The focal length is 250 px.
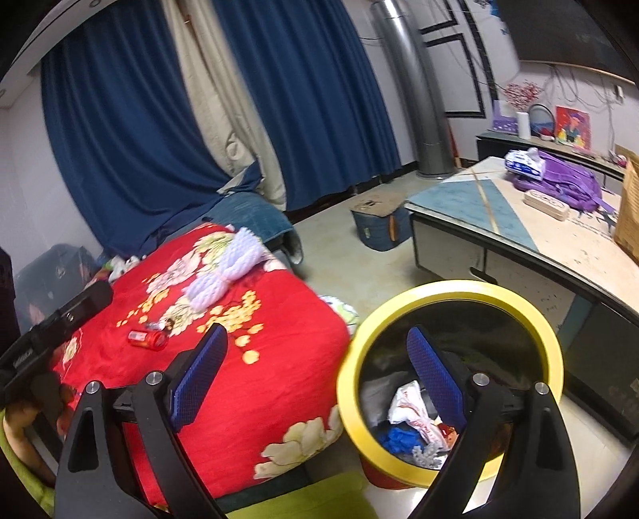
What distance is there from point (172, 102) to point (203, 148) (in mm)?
453

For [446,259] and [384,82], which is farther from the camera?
[384,82]

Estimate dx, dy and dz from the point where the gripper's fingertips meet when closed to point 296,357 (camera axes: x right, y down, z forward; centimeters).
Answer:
(-2.1, 5.6, 9.8)

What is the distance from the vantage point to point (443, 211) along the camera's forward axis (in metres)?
0.643

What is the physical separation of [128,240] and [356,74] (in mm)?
2127

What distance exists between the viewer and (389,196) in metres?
1.313

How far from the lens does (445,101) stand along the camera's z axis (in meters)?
1.658

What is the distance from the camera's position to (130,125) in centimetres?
113.5

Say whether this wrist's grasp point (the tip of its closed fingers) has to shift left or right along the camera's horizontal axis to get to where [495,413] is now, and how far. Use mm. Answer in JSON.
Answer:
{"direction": "right", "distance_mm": 54}

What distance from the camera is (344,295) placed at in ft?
3.741

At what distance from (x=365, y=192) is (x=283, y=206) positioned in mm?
766

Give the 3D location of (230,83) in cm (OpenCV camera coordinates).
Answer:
(-60.3, -123.8, 128.8)

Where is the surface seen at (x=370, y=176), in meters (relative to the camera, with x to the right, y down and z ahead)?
(0.474, -0.767, 2.075)

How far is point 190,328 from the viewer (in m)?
0.310

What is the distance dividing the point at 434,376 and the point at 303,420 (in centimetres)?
17.5

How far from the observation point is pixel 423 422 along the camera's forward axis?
1.061ft

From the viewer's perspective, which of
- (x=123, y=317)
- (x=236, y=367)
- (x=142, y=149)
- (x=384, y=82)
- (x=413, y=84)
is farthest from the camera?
(x=384, y=82)

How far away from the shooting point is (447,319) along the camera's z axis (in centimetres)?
32.2

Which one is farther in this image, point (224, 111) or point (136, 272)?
point (224, 111)

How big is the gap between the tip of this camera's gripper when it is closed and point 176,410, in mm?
85

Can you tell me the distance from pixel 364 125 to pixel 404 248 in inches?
49.45

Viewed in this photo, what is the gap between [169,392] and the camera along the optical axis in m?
0.063

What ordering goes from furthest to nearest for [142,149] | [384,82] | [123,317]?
[384,82] > [142,149] > [123,317]

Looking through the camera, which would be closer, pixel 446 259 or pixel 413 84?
pixel 446 259

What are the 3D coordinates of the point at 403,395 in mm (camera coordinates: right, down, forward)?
(151, 233, 365)

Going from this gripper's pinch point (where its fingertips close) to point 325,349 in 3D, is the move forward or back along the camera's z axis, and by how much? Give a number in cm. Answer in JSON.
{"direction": "forward", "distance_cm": 10.8}

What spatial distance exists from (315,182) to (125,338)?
1803 mm
